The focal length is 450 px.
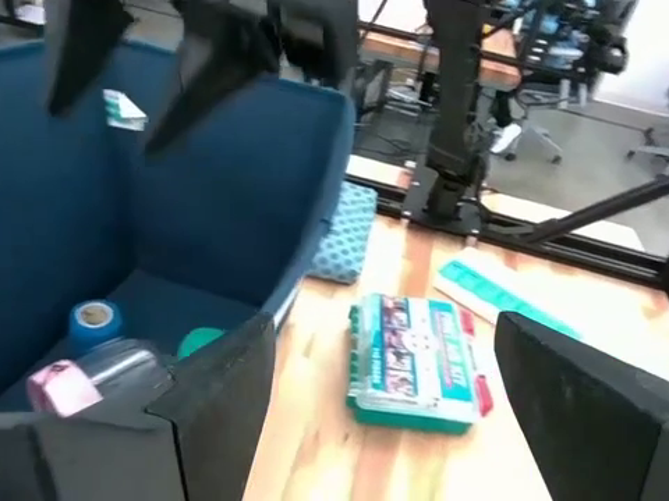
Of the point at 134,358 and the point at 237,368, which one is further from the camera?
the point at 134,358

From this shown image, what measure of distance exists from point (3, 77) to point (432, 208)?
0.558 meters

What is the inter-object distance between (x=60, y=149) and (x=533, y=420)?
44.8cm

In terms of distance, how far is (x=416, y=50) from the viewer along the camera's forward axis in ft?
5.965

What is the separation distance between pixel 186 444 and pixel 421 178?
779 millimetres

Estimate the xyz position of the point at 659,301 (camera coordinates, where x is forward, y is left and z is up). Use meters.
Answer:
(0.656, -0.490, -0.077)

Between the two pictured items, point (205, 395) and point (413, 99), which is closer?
point (205, 395)

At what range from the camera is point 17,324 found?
0.400 m

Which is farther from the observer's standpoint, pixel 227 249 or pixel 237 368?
pixel 227 249

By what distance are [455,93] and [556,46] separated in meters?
2.154

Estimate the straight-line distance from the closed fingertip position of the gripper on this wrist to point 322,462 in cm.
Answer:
32.7

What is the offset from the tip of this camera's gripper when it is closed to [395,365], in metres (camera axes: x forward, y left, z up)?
(0.318, -0.044, -0.089)

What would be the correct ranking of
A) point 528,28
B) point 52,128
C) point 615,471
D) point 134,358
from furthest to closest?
point 528,28, point 52,128, point 134,358, point 615,471

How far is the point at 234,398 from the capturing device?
78mm

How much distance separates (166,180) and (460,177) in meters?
0.418

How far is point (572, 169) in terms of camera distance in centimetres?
318.0

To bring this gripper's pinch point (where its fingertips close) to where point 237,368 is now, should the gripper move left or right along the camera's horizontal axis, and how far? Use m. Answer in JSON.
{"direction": "left", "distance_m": 0.030}

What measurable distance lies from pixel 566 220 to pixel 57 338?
670mm

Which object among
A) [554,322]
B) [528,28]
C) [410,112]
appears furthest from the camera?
[410,112]

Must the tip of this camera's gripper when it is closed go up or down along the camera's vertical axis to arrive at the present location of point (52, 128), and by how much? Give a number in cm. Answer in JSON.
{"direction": "up", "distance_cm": 12.7}

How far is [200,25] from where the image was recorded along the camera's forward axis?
19.8cm

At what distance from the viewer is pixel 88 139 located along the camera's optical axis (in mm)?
437

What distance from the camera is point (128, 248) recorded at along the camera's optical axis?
1.707 ft

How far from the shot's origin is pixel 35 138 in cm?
38.6

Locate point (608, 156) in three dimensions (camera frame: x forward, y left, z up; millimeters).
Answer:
(3513, -2186, 750)

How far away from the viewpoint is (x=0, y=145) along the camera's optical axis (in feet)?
1.179

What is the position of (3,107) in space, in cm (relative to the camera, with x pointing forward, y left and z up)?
(35.7, 25.7, 11.1)
